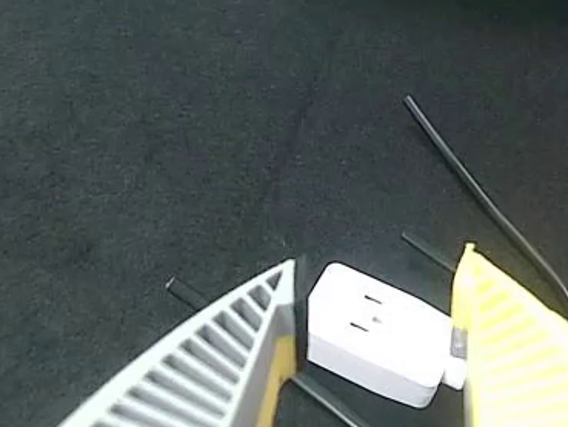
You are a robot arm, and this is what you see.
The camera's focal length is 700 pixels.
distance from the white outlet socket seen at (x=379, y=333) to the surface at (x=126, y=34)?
20.4 centimetres

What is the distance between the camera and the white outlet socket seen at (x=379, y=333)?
22.7 centimetres

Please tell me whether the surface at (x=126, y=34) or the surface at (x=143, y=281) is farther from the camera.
The surface at (x=126, y=34)

